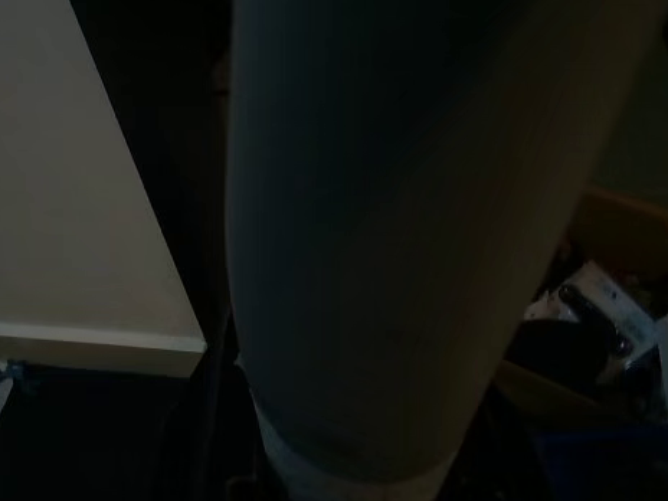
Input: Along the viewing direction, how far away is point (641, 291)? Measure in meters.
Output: Depth: 0.711 meters.
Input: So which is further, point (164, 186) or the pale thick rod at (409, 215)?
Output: Point (164, 186) is more distant.
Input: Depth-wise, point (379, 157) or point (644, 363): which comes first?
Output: Should be point (379, 157).
